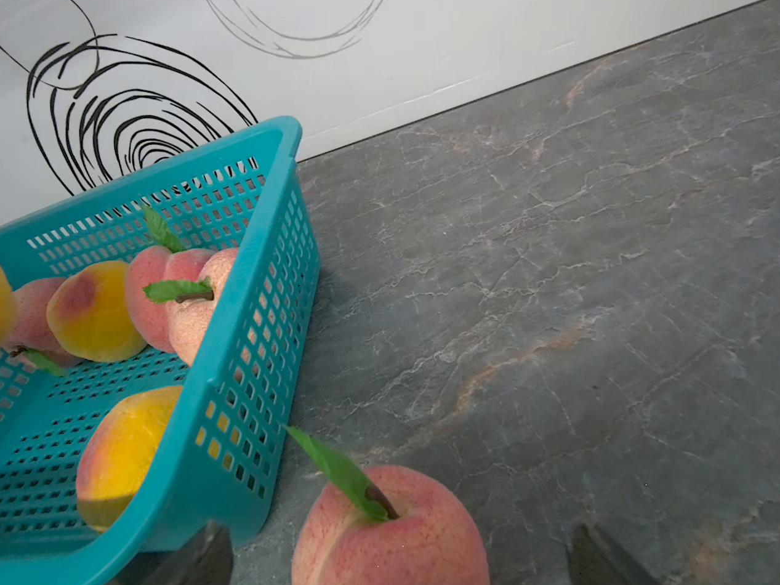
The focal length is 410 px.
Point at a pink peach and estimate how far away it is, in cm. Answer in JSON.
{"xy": [390, 552], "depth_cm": 13.3}
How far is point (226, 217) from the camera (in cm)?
34.4
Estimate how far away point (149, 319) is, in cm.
29.4
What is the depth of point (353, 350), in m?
0.279
